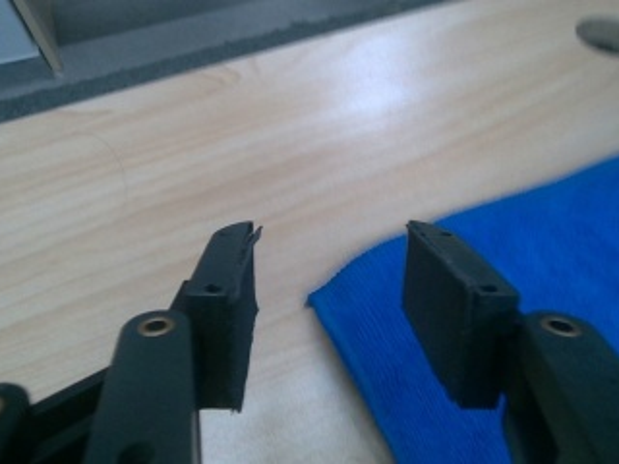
> How far is point (35, 109) from where the picture was taken?
A. 0.648 m B. 1.860 m C. 0.382 m D. 1.098 m
D
> Depth-wise, point (610, 263) or point (41, 406): which comes first?
A. point (610, 263) B. point (41, 406)
B
> Taking 0.1 m as the threshold, is point (503, 41) beyond it from the camera?
A. Yes B. No
A
